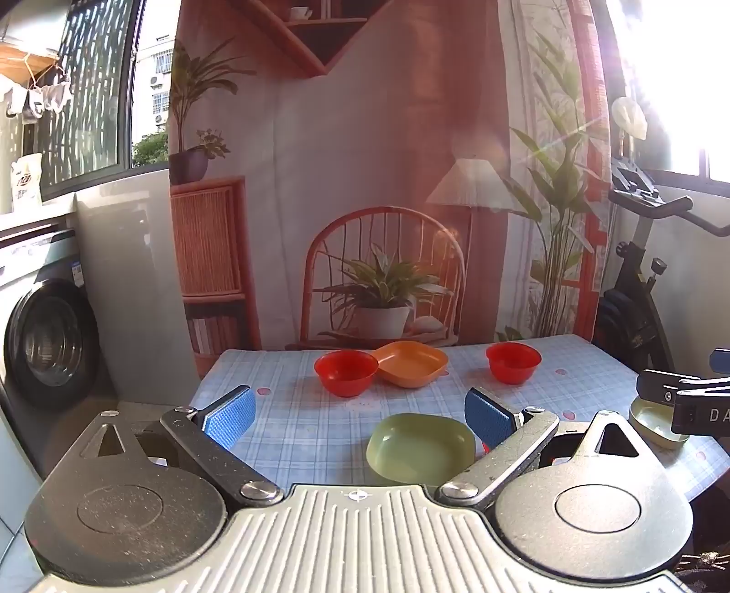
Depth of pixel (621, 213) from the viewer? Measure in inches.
Roughly 30.8in
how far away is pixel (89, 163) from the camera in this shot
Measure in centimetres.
Roughly 105.4cm
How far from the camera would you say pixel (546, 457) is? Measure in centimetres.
Roughly 8.1cm
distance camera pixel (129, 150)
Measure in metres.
Roughly 1.085m
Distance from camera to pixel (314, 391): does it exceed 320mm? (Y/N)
Y
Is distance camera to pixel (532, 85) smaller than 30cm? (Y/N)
N
